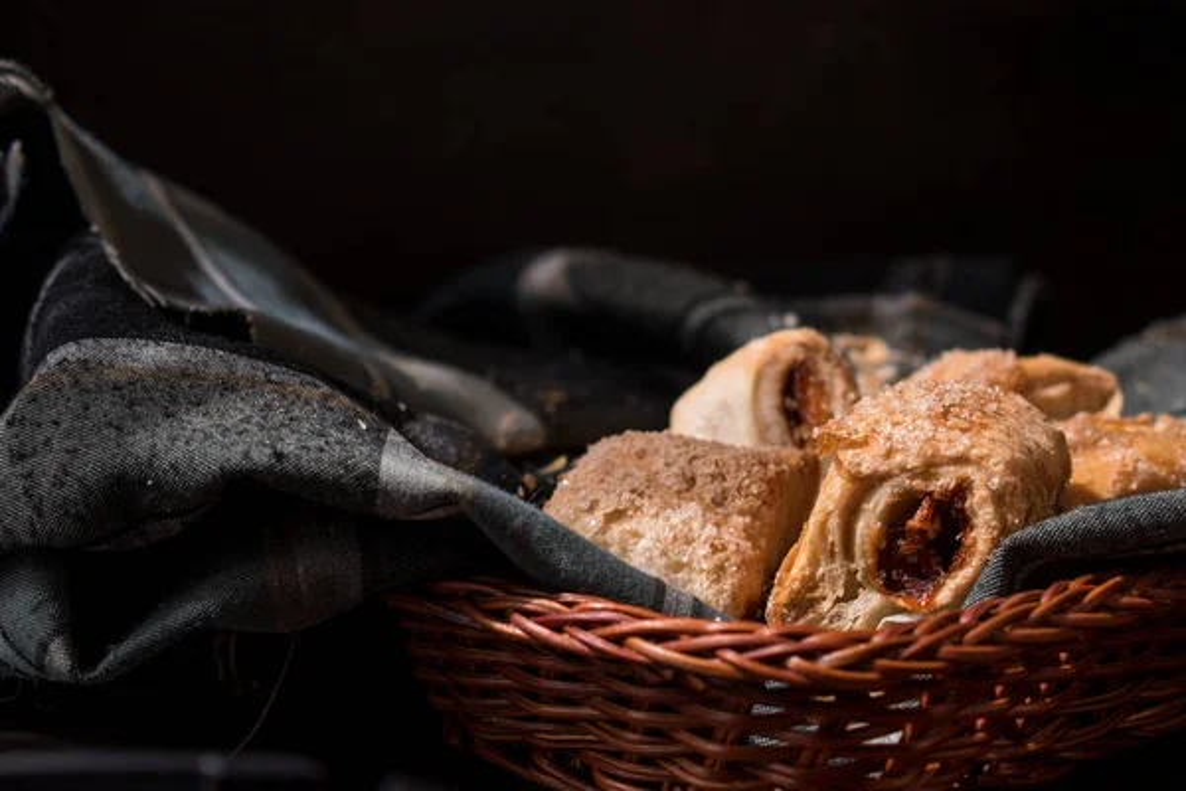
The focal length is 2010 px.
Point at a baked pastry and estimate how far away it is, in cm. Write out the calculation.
Location: (918, 503)
Edges: (771, 621), (1032, 408)
Size in the image = sqrt((1032 - 771)^2 + (621 - 408)^2) = 337 px
True size: about 6.0 cm
Depth = focal length * true size / size in the image = 2010 * 6.0 / 337 = 35.8 cm
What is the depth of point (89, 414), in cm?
36.0
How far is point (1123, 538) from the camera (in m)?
0.35
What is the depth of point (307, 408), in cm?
37.0
